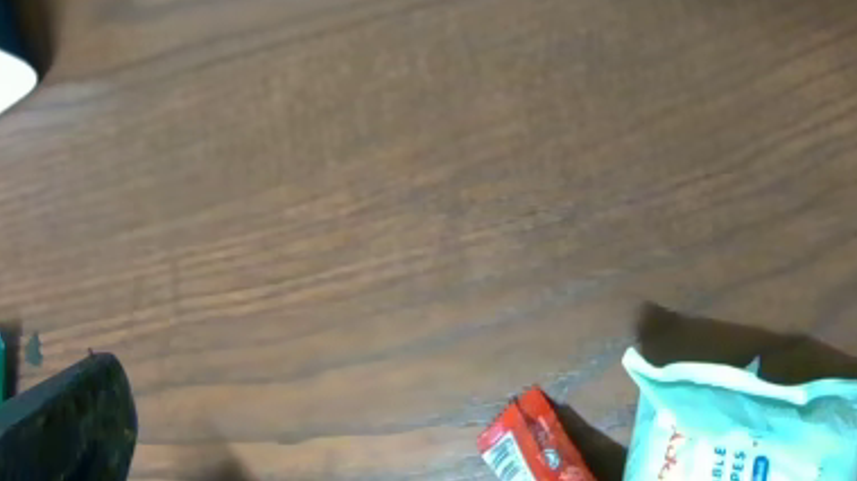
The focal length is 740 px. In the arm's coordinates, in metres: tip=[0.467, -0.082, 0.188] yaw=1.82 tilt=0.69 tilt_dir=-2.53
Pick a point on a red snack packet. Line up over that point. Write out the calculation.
Red snack packet: at (527, 450)
Going straight down, the gripper lands at: (635, 337)
Gap right in the image ≈ -0.040 m
Gap up in the image ≈ -0.041 m
Image right, in the arm's axes = (cos(yaw), sin(yaw)) = (cos(1.82), sin(1.82)) = (-0.247, 0.969)
Image up, in the arm's axes = (-sin(yaw), cos(yaw)) = (-0.969, -0.247)
Move = gap right · image right + gap up · image up = -0.040 · (-0.247, 0.969) + (-0.041) · (-0.969, -0.247) = (0.050, -0.029) m
Target = tip + move = (0.467, -0.082) + (0.050, -0.029) = (0.517, -0.111) m
Length of the move = √(0.050² + (-0.029)²) = 0.058 m
Lined up already (within 0.02 m)? 0.058 ≥ 0.02, so no
